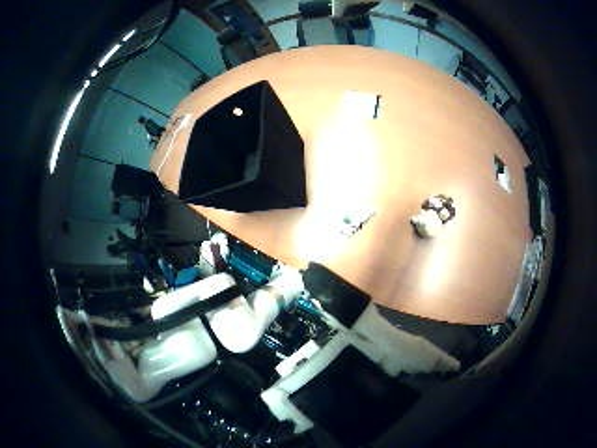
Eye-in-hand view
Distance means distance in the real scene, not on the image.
Q1. how far apart pixel <206, 189> and pixel <191, 137>
Tell me briefly.
A1. From pixel <206, 189> to pixel <191, 137> it is 7.1 inches.

Q2. how far apart pixel <219, 249> and pixel <191, 238>
Tell me briefly.
A2. From pixel <219, 249> to pixel <191, 238> it is 51.0 inches.

Q3. how far apart pixel <269, 208> and pixel <181, 213>
Tell me briefly.
A3. From pixel <269, 208> to pixel <181, 213> it is 107.1 inches.

Q4. Work out how much farther pixel <219, 249> lies from the camera than pixel <206, 189> does. Use a full sentence.
A4. Taking pixel <206, 189> as the reference, pixel <219, 249> is farther away by 32.9 inches.

Q5. If I'm looking through this camera, how far away is pixel <269, 208>? Tell me briefly.
A5. The distance from the camera to pixel <269, 208> is 18.9 inches.

Q6. how far away is pixel <390, 118> from the camera in this shot
Tell me briefly.
A6. Looking through the camera, pixel <390, 118> is about 15.8 inches away.

Q7. camera to pixel <191, 238> distance pls
Tell me briefly.
A7. The z-distance from the camera to pixel <191, 238> is 79.6 inches.

Q8. Please report the distance between the lens and pixel <181, 213>. Tell me briefly.
A8. The depth of pixel <181, 213> is 87.4 inches.

